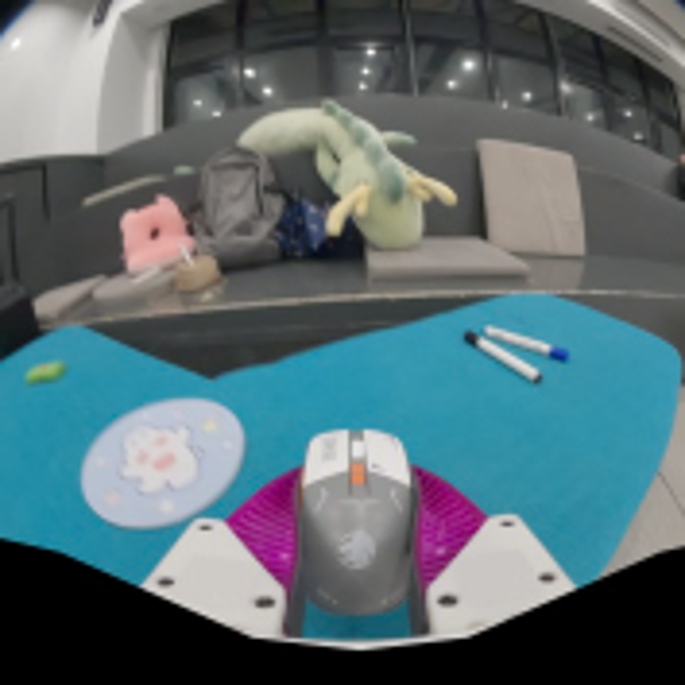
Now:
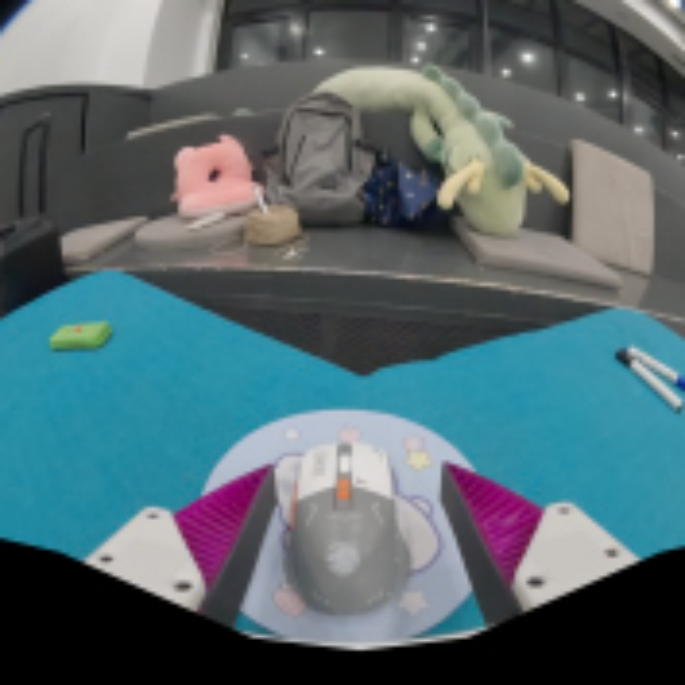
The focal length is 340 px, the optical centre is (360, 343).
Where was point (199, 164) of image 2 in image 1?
[141, 225]
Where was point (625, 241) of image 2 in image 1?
[548, 229]
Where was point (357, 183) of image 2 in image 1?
[269, 225]
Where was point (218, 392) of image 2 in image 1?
[118, 398]
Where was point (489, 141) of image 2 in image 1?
[374, 162]
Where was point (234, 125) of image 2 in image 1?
[171, 184]
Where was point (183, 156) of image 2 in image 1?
[128, 219]
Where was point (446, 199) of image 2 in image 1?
[334, 226]
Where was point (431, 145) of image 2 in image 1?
[332, 177]
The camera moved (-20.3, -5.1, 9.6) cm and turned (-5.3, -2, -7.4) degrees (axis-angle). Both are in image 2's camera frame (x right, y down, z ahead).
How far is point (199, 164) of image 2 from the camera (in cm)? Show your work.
Same point in image 1: (141, 225)
Lens distortion: too large to triangulate
Depth by eye ~ 93.9 cm
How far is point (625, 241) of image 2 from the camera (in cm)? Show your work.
Same point in image 1: (548, 229)
Lens distortion: too large to triangulate
Depth by eye ~ 98.4 cm
